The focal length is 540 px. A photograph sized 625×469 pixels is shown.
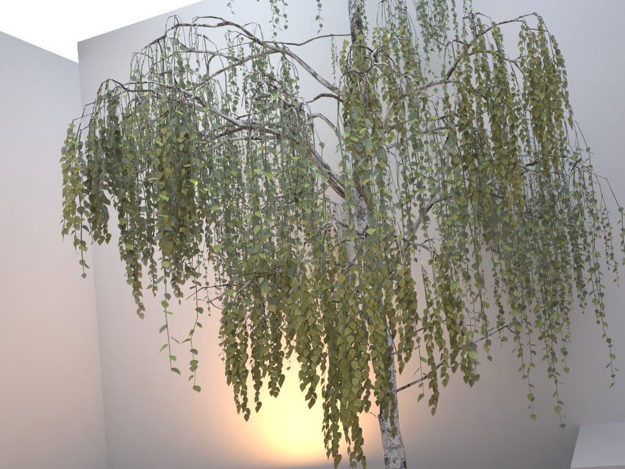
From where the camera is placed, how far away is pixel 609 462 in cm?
192

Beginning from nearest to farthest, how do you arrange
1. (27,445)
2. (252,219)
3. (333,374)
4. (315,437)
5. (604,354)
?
(333,374), (252,219), (604,354), (315,437), (27,445)

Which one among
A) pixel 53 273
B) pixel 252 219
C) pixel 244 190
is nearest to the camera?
pixel 252 219

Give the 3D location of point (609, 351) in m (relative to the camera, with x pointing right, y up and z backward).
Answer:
(1.51, -0.60, -2.51)

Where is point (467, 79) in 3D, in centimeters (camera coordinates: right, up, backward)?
(51, 54, -183)

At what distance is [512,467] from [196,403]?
2.10 metres

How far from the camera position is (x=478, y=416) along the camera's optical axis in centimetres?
284

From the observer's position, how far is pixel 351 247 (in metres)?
3.34

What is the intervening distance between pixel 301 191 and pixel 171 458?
2652 mm

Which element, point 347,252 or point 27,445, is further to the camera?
point 27,445

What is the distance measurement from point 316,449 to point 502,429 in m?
1.16

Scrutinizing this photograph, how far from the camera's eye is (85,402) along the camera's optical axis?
13.5 feet

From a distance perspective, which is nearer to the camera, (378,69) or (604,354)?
(604,354)

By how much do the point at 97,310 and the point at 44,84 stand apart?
61.5 inches

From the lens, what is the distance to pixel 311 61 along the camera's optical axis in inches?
142

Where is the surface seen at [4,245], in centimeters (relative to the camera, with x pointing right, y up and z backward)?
(-178, -8, -389)

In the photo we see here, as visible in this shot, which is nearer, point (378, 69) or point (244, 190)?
point (244, 190)

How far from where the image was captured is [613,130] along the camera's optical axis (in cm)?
260

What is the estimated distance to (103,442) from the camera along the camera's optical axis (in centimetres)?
415

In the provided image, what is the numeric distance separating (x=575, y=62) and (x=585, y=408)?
187 cm

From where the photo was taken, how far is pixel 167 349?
3.97 m

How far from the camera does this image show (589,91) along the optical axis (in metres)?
2.69

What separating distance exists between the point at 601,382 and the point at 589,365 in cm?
11
